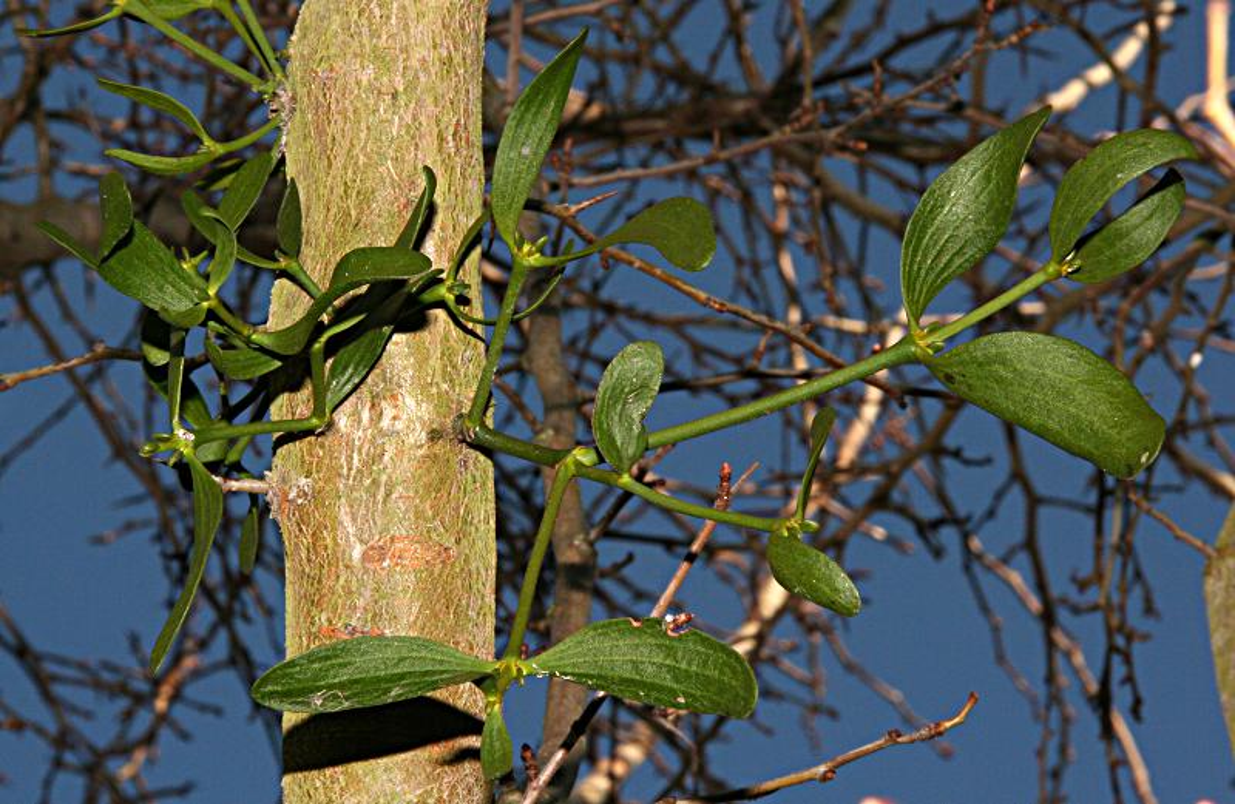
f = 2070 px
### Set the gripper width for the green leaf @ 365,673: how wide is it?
1.1 centimeters

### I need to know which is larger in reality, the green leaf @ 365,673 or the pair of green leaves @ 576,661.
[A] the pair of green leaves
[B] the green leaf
[A] the pair of green leaves

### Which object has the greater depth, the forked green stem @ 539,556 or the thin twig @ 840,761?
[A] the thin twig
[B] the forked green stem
[A] the thin twig

